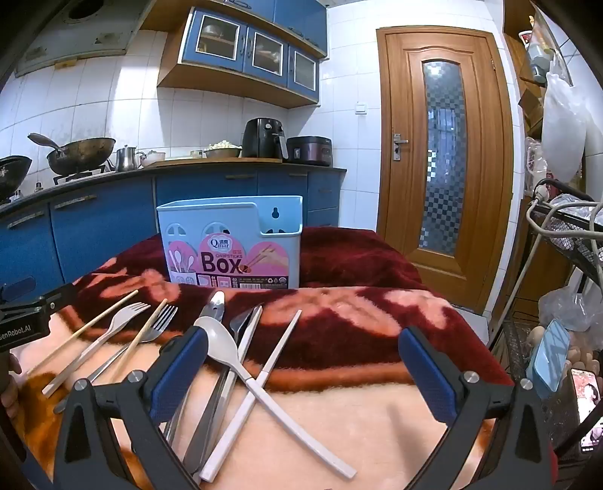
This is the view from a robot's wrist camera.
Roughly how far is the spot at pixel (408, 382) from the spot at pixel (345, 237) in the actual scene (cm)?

37.5 cm

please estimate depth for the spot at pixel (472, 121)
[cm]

89.1 cm

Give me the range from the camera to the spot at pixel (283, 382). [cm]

14.4 cm

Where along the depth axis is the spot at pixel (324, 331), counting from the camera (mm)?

201 mm

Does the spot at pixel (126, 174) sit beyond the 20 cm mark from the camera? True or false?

true

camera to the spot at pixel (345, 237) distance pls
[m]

0.486 m

